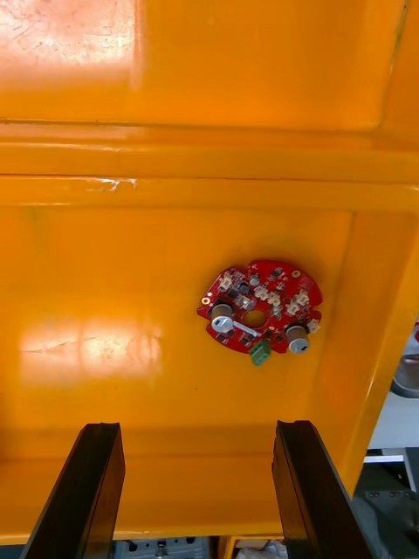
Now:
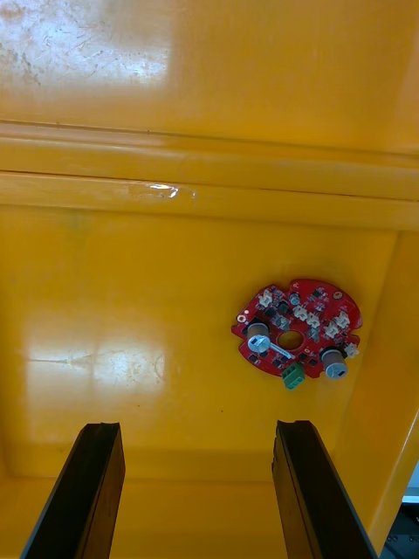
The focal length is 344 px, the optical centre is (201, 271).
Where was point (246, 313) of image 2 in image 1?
[209, 295]
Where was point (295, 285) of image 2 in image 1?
[254, 266]
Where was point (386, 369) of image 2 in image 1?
[346, 341]
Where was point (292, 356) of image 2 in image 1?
[259, 334]
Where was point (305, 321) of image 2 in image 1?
[266, 301]
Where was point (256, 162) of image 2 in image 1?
[192, 152]
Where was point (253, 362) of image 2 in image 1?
[221, 342]
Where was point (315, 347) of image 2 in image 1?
[279, 324]
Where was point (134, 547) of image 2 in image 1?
[120, 517]
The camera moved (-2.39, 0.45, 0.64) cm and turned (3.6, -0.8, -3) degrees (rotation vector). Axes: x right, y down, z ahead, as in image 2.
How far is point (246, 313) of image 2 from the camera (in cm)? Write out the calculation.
In image 1: (209, 295)
Lens distortion: small
Without the rotation = (209, 295) rotated by (-3.6, 0.8, 3) degrees = (212, 317)
Parallax in x = 212 - 246 = -34 px
Pixels from centre = 212 - 201 = 11 px
Depth = (focal length × move right - pixels from centre × move ahead) / parallax = (344 × (-2.39) - 11 × 0.64) / (-34) = (-822.16 - 7.04) / (-34) = -829.2 / (-34) = 24.4 cm
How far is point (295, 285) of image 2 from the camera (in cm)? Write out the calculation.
In image 1: (254, 266)
Lens distortion: small
Without the rotation = (254, 266) rotated by (-3.6, 0.8, 3) degrees = (259, 291)
Parallax in x = 259 - 295 = -36 px
Pixels from centre = 259 - 201 = 58 px
Depth = (focal length × move right - pixels from centre × move ahead) / parallax = (344 × (-2.39) - 58 × 0.64) / (-36) = (-822.16 - 37.12) / (-36) = -859.28 / (-36) = 23.9 cm
